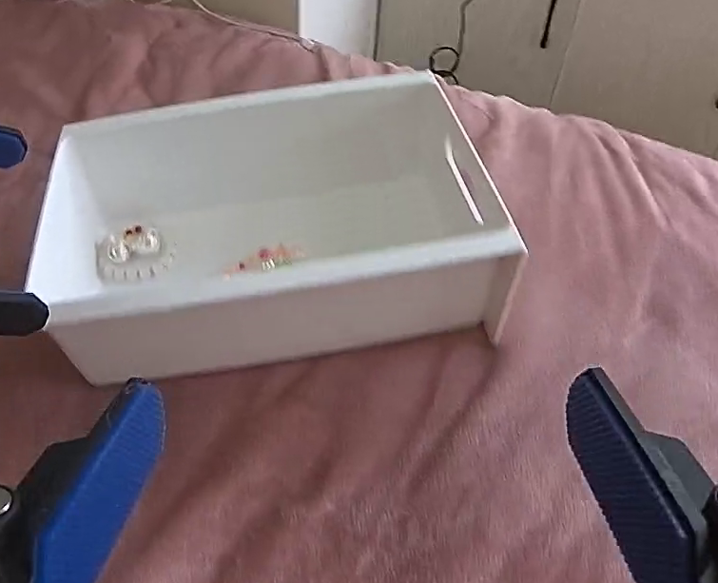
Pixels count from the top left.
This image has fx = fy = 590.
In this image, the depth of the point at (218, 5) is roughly 71 cm.
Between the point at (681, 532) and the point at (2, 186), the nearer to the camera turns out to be the point at (681, 532).
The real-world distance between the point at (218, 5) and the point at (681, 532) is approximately 81 cm.
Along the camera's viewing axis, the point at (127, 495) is 10 cm out.
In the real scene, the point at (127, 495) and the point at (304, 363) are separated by 29 cm, point to point.
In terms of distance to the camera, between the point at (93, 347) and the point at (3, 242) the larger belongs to the point at (3, 242).
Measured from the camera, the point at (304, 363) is 39 cm away.
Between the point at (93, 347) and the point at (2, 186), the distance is 26 cm.
